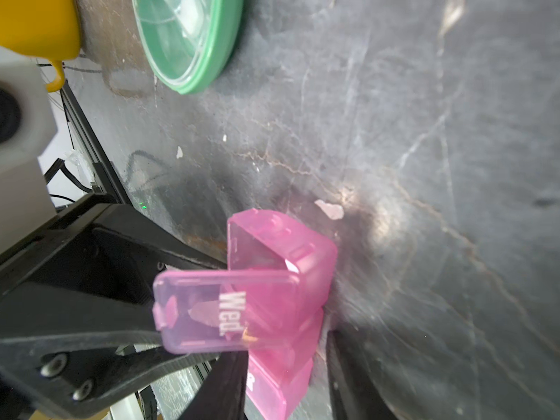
* **the lid at (x=208, y=312) depth from viewpoint (mm):** 76
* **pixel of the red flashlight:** no red flashlight visible
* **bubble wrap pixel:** not found
